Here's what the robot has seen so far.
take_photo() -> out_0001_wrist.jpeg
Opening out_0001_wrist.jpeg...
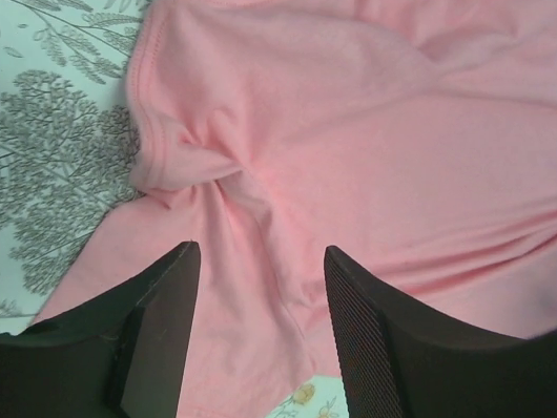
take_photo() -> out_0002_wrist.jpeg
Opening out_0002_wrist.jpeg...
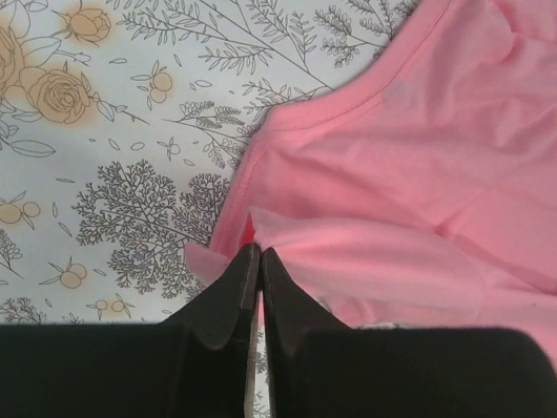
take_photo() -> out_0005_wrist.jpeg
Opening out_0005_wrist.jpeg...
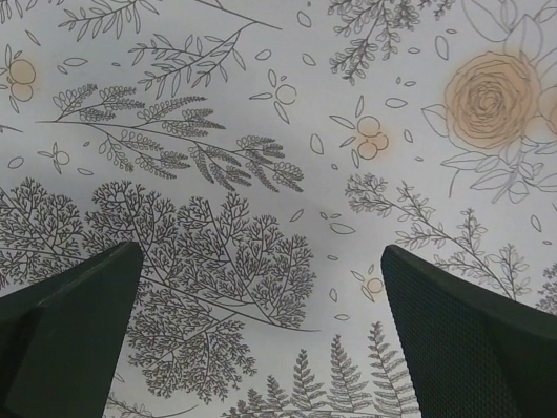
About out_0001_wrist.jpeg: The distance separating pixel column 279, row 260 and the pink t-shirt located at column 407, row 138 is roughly 0.12m.
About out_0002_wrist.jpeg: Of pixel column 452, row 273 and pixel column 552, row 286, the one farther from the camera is pixel column 552, row 286.
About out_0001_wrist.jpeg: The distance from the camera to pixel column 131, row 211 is 0.21m.
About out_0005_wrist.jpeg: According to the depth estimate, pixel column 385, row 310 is 0.19m from the camera.
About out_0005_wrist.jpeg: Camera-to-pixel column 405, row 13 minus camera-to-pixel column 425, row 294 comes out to 0.05m.
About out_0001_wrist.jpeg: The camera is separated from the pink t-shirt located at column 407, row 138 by 0.29m.
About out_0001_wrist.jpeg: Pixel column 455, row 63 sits 0.29m from the camera.
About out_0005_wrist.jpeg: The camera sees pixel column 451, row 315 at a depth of 0.10m.
